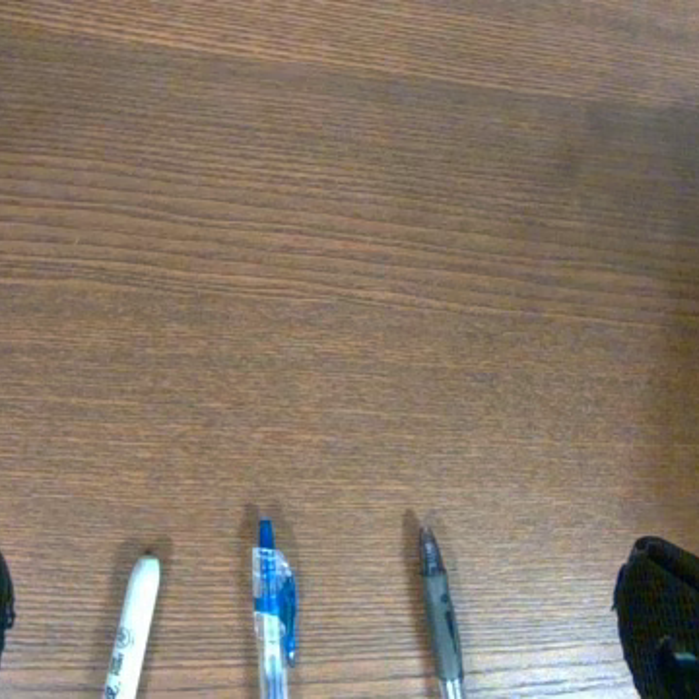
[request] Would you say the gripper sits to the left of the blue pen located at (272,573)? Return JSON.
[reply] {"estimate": false}
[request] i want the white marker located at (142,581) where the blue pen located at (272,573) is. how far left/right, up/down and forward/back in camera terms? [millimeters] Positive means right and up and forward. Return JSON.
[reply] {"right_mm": 47, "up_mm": 1, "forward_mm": 5}
